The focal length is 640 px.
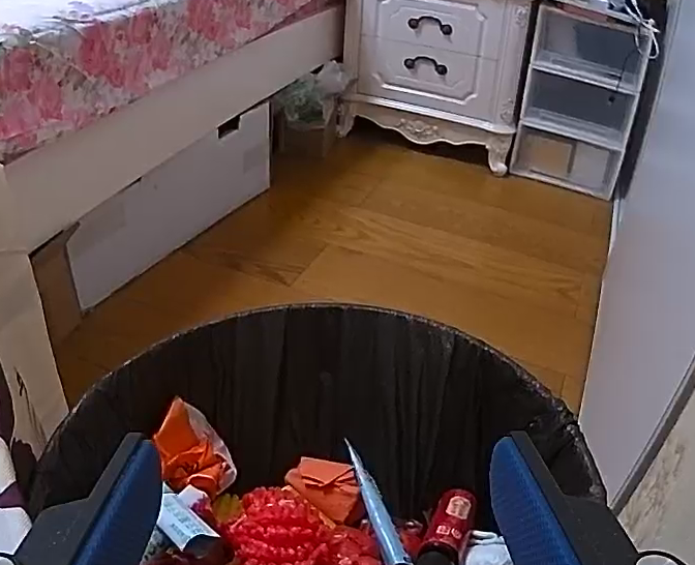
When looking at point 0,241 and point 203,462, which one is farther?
point 0,241

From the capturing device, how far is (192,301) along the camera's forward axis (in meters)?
1.259

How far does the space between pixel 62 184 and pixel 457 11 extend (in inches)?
44.08

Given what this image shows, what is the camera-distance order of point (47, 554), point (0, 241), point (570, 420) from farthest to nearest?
point (0, 241)
point (570, 420)
point (47, 554)

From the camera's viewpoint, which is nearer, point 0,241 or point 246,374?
point 246,374

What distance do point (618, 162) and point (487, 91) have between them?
1.372 ft

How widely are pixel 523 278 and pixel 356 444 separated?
1.089 meters

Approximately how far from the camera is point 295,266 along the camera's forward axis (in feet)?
4.505

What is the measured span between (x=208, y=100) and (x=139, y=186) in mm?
243

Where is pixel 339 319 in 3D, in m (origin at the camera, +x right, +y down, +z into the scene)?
(-0.005, 0.021, 0.375)

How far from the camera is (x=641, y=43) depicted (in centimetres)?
145.3

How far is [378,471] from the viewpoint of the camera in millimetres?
367

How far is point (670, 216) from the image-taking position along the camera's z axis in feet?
2.431

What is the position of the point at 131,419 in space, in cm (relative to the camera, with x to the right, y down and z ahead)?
(-12.1, 7.7, 34.0)

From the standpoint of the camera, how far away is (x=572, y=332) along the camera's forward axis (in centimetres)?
124.9

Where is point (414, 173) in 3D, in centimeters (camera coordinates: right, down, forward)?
(18.6, -30.3, 175.5)

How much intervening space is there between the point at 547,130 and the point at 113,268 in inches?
47.27

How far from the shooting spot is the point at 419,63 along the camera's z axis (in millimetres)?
1689

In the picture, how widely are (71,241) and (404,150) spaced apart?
1.066 m

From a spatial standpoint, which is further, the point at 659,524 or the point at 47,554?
the point at 659,524

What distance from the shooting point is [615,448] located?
2.068 feet

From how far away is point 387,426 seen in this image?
36.7 centimetres

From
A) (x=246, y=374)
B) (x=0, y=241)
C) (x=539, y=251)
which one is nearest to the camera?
(x=246, y=374)
